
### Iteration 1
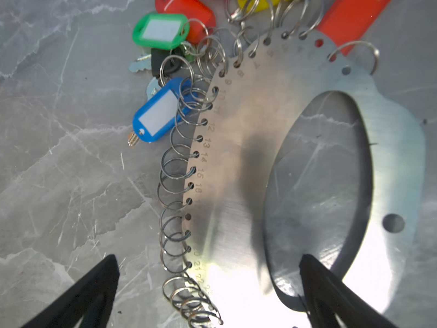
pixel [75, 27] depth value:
13.5 cm

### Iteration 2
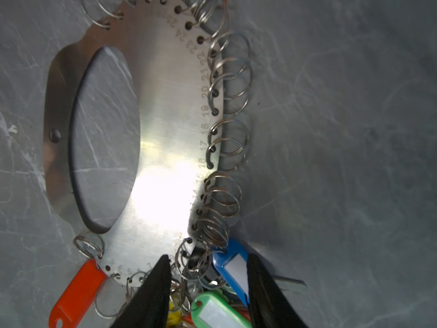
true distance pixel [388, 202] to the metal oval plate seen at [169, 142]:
12.9 cm
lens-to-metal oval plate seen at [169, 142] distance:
11.3 cm
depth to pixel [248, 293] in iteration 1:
11.7 cm
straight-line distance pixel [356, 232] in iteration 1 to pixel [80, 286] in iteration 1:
13.3 cm

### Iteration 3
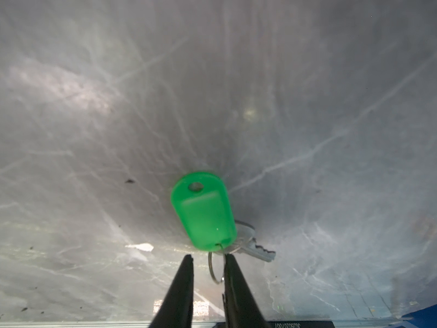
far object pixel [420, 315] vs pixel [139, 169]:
pixel [420, 315]
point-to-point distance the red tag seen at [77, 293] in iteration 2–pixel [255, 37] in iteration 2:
19.0 cm
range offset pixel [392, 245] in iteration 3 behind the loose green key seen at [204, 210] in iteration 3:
6.1 cm

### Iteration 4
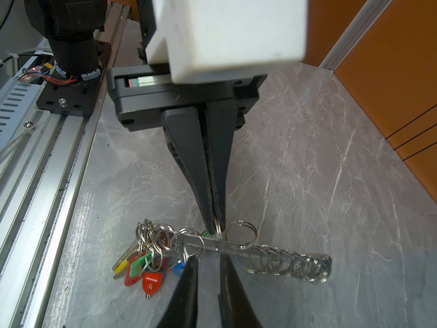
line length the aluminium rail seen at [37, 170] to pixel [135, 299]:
18.9 cm
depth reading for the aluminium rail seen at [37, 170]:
21.7 cm
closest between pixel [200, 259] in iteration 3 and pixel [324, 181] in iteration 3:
pixel [324, 181] in iteration 3
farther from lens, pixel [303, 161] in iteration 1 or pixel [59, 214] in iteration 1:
pixel [59, 214] in iteration 1
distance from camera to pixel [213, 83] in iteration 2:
10.6 cm
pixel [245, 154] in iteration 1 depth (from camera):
11.5 cm
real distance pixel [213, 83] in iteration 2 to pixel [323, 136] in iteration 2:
6.8 cm
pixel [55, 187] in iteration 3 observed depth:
6.2 cm
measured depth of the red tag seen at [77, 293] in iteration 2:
12.4 cm
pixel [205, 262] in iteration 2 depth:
12.2 cm
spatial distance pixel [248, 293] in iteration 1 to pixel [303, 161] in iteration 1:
8.3 cm
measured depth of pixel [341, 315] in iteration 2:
12.2 cm
